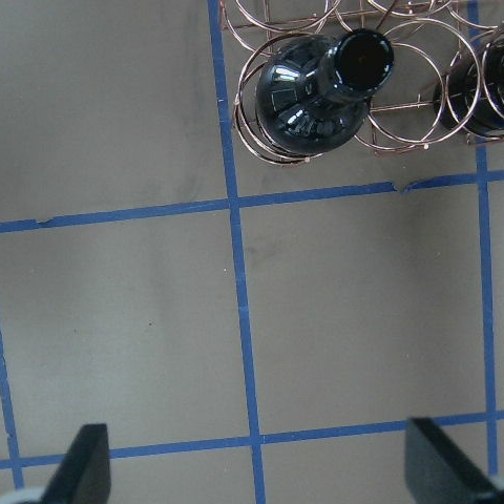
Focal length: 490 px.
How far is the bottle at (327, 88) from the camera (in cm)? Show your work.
Physical span ≈ 6.8 cm
Opposite edges: (271, 56), (367, 112)
Apparent span = √((367 − 271)² + (112 − 56)²) = 111 px
Depth = focal length × physical span ÷ apparent span = 490 × 6.8 ÷ 111 = 30.0 cm
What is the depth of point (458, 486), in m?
0.113
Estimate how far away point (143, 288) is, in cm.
47.2
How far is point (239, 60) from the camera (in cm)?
44.8
